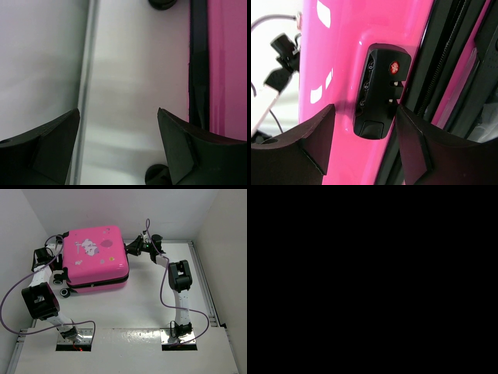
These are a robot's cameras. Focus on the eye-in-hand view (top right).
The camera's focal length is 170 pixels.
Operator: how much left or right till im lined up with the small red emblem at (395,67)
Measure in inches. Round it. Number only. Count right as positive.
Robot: 1
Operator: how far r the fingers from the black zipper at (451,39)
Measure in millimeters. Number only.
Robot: 85
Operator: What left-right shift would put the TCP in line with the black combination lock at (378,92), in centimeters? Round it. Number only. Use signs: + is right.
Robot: 1
